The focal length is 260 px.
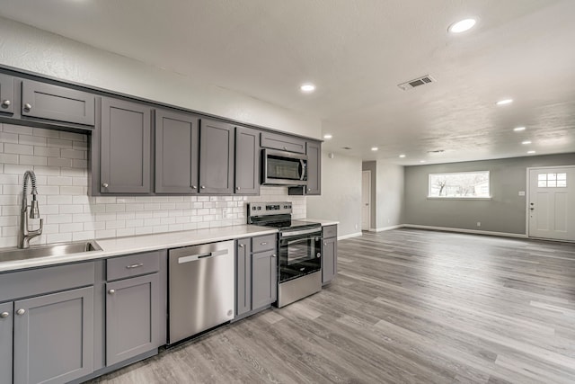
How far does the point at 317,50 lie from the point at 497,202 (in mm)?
8936

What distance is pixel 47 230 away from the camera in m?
2.10

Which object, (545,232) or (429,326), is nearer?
(429,326)

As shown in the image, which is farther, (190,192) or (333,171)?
(333,171)

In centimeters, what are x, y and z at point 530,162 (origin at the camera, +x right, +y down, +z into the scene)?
(724, -88, 768)

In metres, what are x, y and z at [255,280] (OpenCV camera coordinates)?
(-0.35, 0.95, 2.79)

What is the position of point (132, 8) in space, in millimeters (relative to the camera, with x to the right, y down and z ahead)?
(-1032, -1220, 1717)

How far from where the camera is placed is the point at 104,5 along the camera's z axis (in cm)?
169

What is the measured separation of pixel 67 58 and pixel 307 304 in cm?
337

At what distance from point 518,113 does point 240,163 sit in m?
4.09

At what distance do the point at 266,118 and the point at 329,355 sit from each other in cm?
275

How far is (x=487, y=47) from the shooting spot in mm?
2113

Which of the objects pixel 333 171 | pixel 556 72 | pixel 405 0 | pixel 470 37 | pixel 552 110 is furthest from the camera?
pixel 333 171

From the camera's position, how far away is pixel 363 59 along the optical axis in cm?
234

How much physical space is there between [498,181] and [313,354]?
9019 mm

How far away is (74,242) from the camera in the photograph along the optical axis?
2.17 metres

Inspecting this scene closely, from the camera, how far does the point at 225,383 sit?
73.2 inches

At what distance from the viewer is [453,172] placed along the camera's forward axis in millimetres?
9031

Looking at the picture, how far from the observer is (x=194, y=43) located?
2.12 m

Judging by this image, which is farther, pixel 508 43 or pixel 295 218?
pixel 295 218

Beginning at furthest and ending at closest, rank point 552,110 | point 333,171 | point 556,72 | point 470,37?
point 333,171, point 552,110, point 556,72, point 470,37

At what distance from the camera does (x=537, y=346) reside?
2.34 metres

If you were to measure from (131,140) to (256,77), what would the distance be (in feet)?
4.47
